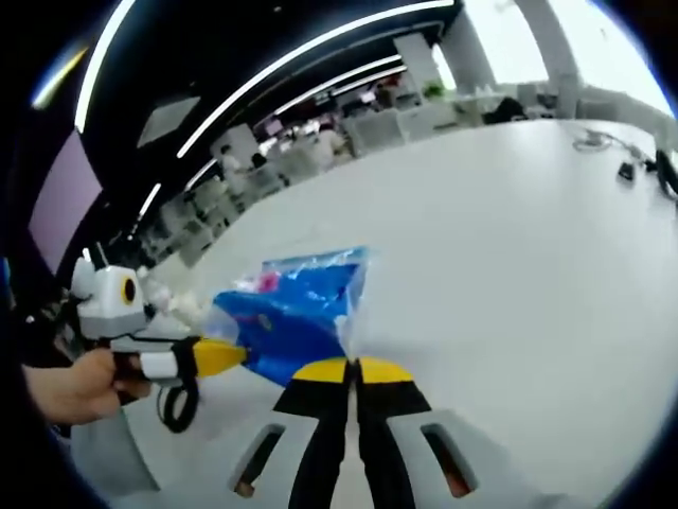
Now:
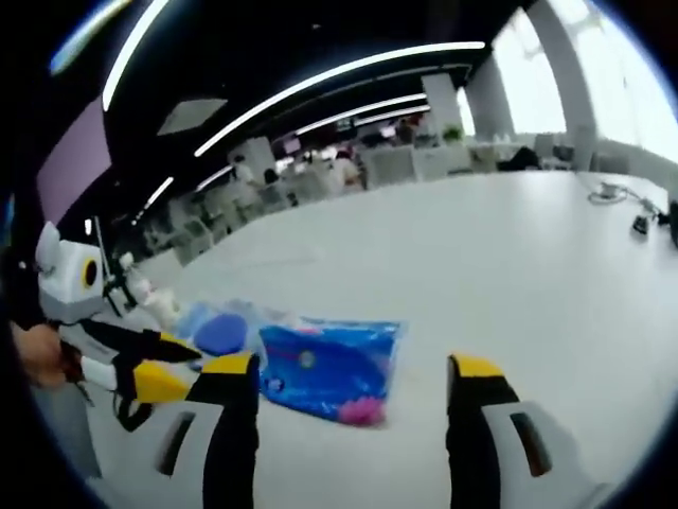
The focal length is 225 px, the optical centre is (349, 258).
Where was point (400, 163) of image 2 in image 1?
[385, 127]
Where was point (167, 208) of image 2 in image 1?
[160, 214]
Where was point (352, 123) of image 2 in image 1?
[330, 94]
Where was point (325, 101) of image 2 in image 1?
[299, 77]
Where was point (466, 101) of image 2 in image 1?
[443, 57]
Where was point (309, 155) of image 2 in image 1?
[292, 132]
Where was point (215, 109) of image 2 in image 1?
[189, 109]
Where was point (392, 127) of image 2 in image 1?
[371, 92]
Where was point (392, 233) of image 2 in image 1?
[387, 198]
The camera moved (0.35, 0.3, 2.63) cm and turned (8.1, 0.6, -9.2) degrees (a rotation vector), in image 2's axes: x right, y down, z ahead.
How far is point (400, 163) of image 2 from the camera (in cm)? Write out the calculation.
In image 1: (385, 127)
Lens distortion: too large to triangulate
Depth ≈ 195.3 cm
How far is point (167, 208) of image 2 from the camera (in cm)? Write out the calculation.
In image 1: (160, 214)
Lens distortion: too large to triangulate
Depth ≈ 398.8 cm
